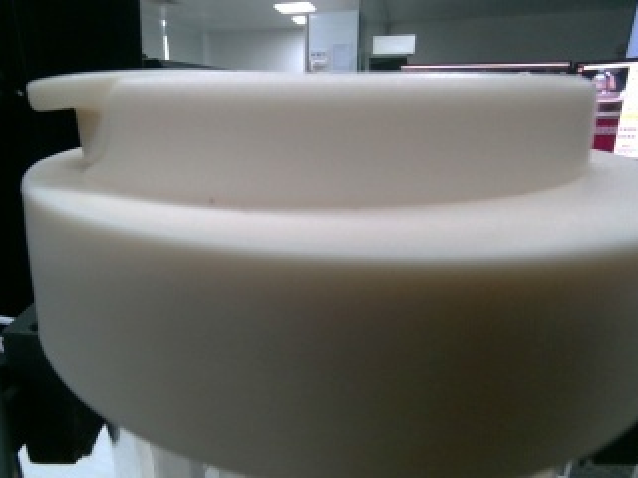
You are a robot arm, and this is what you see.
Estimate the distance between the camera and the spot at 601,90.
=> 5.5 feet
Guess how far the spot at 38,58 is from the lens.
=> 3.7 feet
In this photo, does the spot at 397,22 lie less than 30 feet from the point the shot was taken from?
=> Yep
